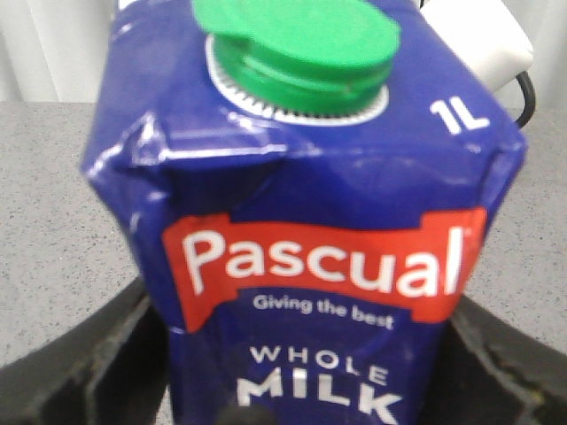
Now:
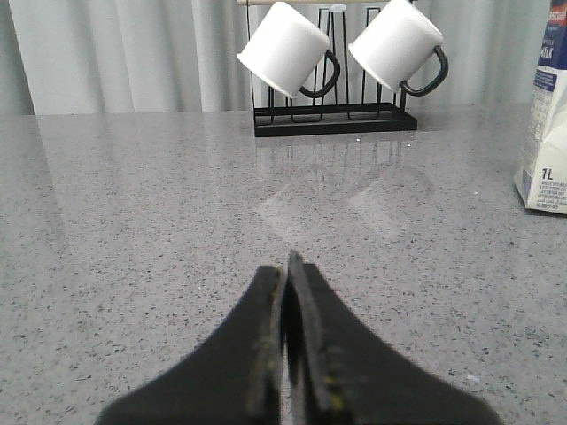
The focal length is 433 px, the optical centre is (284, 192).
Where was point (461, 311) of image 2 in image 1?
out of view
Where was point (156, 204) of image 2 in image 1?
out of view
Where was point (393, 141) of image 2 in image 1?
hidden
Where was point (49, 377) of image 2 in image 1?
out of view
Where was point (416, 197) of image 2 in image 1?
out of view
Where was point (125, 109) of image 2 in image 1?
[46, 95]
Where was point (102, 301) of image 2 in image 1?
out of view
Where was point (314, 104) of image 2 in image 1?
hidden
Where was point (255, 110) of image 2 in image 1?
hidden
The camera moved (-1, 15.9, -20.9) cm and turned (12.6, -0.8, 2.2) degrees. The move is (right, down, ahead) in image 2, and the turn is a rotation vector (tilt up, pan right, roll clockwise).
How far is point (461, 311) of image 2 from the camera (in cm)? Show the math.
Match in image 1: out of view, so can't triangulate
Depth ≈ 24.4 cm
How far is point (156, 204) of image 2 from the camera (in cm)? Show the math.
Match in image 1: out of view, so can't triangulate
Depth ≈ 39.3 cm
